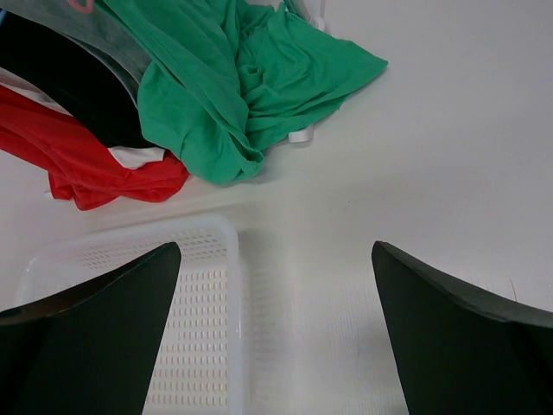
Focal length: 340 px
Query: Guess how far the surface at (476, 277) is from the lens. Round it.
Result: 0.36 meters
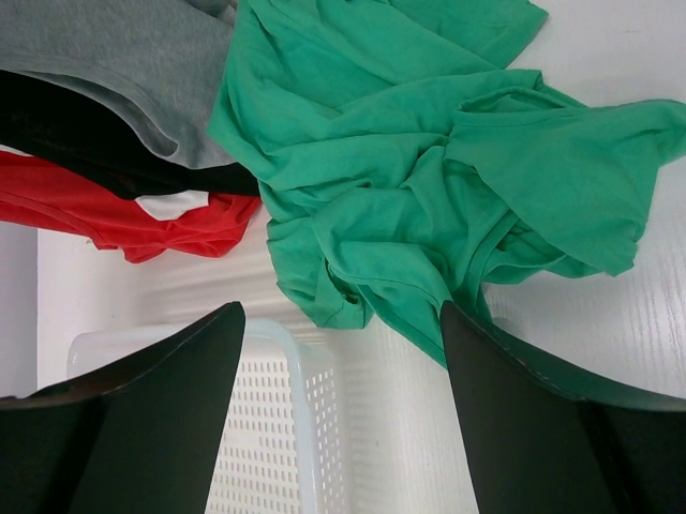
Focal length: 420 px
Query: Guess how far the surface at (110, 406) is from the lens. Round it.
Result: 0.07 meters
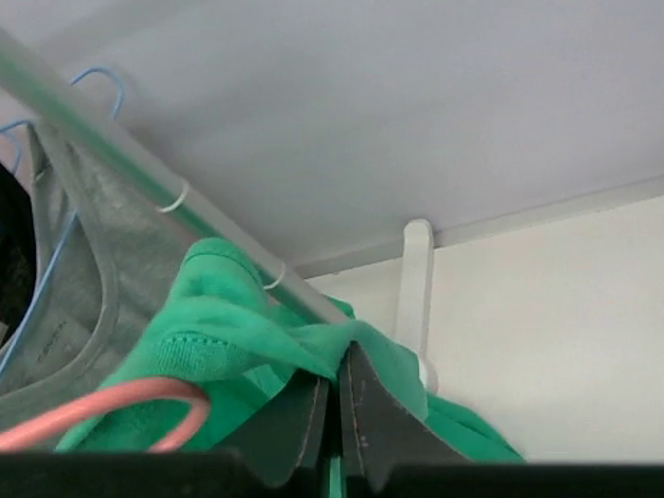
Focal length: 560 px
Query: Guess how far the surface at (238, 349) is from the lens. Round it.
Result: 0.12 meters
